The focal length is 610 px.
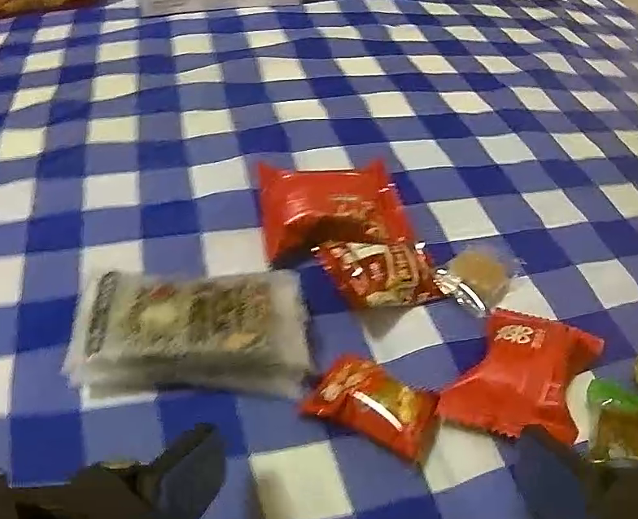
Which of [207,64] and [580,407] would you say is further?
[207,64]

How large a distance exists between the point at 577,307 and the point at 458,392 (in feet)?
0.285

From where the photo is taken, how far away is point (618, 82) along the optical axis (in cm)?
43.7

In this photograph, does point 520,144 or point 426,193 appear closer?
point 426,193

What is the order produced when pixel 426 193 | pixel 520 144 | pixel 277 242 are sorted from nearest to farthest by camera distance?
pixel 277 242 < pixel 426 193 < pixel 520 144

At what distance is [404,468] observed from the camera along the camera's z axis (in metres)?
0.193

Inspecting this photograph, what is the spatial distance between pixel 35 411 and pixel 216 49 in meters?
0.298

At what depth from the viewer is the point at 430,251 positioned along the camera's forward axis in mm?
271

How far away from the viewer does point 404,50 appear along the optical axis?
430 millimetres

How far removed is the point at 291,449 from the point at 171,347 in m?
0.053

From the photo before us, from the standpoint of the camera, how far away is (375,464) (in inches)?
7.63

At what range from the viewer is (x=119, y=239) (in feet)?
0.865

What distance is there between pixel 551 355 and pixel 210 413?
121 millimetres

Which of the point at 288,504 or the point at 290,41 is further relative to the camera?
the point at 290,41

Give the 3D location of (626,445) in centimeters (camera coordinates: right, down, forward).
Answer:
(10.6, 6.4, 18.4)

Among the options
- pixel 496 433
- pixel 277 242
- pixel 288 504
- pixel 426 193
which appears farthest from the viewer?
pixel 426 193

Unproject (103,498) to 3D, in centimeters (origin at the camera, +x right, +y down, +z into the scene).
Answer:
(-3.4, 3.6, 8.5)

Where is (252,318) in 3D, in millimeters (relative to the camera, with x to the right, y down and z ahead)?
(-24, 20, 213)

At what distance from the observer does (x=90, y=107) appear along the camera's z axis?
34.5 cm

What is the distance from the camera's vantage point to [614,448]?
0.183 m

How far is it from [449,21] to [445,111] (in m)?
0.164

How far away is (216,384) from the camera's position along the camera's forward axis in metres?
0.208

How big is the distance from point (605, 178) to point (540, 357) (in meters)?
0.178
